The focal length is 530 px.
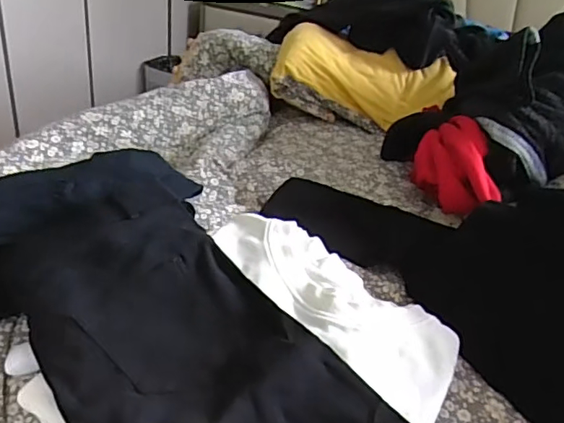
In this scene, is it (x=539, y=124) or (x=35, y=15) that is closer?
(x=539, y=124)

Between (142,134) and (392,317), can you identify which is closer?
(392,317)

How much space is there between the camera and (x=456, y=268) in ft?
2.128

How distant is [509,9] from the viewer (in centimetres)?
207.7

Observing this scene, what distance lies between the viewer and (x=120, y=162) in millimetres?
620

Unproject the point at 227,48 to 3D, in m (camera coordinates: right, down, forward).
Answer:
(-0.107, -0.316, 1.029)

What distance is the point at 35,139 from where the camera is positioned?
2.448 feet

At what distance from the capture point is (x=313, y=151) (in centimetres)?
85.8

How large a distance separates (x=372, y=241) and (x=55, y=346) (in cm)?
42.0

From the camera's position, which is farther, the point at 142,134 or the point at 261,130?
the point at 261,130

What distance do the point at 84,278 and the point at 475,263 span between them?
443mm

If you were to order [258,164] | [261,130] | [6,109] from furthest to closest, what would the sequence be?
[6,109], [261,130], [258,164]

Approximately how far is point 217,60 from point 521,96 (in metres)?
0.586

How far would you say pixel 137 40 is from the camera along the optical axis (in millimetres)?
2056

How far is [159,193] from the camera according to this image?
54.2 cm

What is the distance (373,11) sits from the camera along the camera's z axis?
1067 mm

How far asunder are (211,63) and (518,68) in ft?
1.920

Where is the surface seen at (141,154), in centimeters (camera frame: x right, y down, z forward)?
(-17.1, -7.0, 64.4)

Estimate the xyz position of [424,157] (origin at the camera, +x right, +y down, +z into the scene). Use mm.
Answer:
(196, -75, 730)

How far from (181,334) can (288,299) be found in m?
0.109

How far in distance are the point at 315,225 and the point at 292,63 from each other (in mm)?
343

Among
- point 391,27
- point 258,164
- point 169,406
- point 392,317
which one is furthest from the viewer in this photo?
point 391,27

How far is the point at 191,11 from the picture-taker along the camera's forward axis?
2.446 metres
